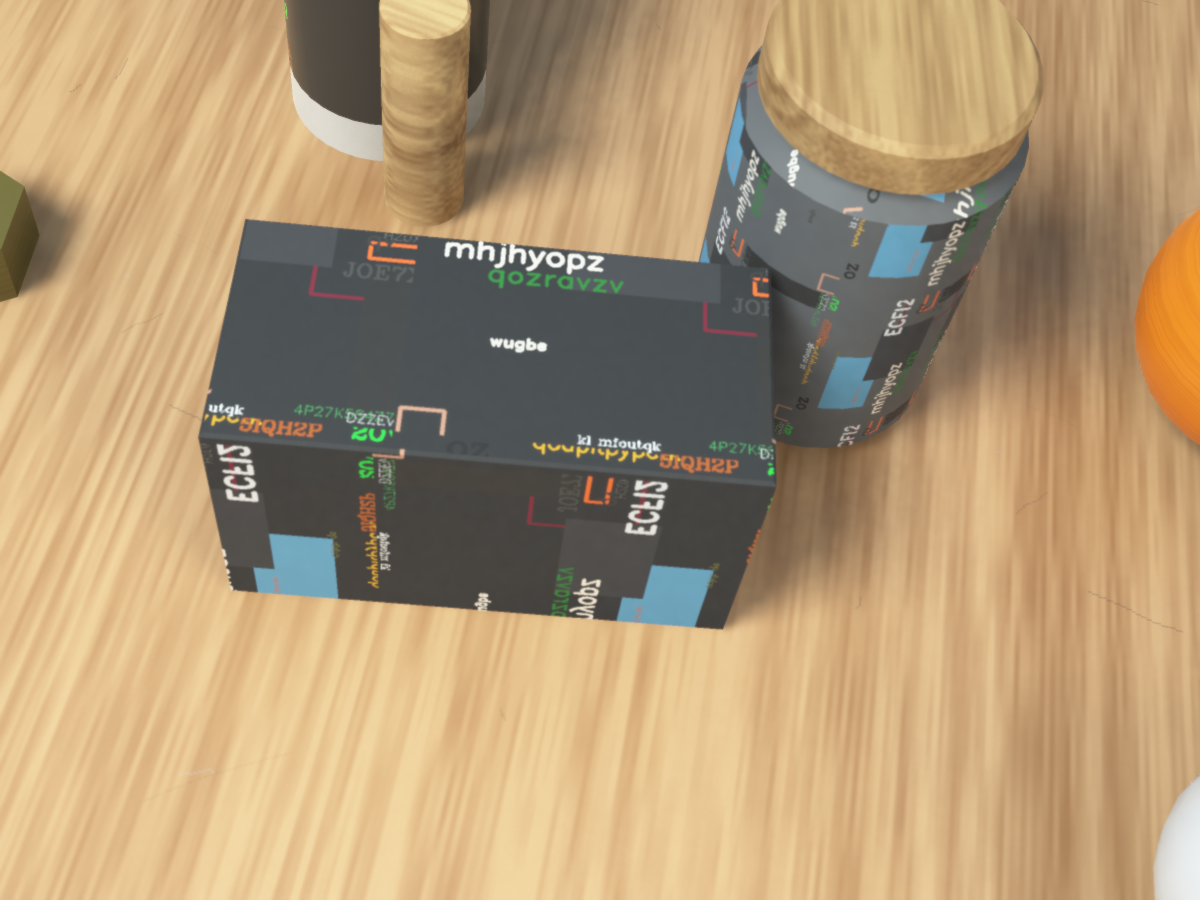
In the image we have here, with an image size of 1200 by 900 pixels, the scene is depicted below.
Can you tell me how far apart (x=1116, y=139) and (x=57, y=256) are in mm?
327

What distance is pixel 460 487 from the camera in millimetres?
334

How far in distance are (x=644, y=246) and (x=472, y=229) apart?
0.165 feet

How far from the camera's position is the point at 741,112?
0.352m

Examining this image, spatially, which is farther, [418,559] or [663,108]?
[663,108]

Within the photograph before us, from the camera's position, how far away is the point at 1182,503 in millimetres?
422

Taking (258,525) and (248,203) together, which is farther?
(248,203)

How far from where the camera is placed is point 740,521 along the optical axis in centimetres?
34.2

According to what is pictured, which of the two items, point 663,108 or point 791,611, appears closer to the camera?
point 791,611

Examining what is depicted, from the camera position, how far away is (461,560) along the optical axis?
36.2cm

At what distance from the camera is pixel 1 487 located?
389mm

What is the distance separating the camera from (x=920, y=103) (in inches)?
13.00

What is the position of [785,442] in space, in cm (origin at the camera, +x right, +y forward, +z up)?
(4.9, 41.2, 0.2)

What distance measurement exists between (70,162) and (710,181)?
0.188 m

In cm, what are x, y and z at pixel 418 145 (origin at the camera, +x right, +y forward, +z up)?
(-4.9, 42.0, 8.3)

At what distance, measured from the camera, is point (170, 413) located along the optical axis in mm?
406

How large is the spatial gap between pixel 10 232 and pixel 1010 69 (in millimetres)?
257

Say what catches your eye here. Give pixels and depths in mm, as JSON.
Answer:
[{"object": "cylinder", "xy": [424, 107], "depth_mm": 408}]
